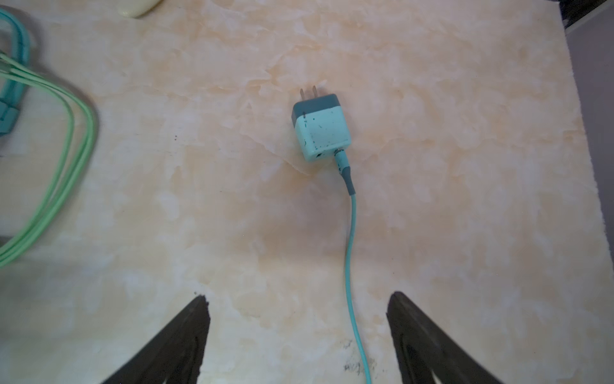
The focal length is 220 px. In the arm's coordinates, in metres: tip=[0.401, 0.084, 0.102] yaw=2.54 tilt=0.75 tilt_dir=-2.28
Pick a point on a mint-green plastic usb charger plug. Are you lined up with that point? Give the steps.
Mint-green plastic usb charger plug: pixel (318, 119)
Going straight down, the gripper lands at: (285, 278)
Error right in the image ≈ 0.024 m
Error up in the image ≈ 0.118 m
Image right, in the arm's axes = (cos(yaw), sin(yaw)) = (cos(2.54), sin(2.54)) = (-0.824, 0.566)
Image up, in the arm's axes = (-sin(yaw), cos(yaw)) = (-0.566, -0.824)
Move = error right · image right + error up · image up = 0.024 · (-0.824, 0.566) + 0.118 · (-0.566, -0.824) = (-0.087, -0.084) m
Target = tip + move = (0.401, 0.084) + (-0.087, -0.084) = (0.314, 0.000) m
Distance to move = √((-0.087)² + (-0.084)²) = 0.121 m
Lined up (within 0.02 m)? 0.121 ≥ 0.02, so no
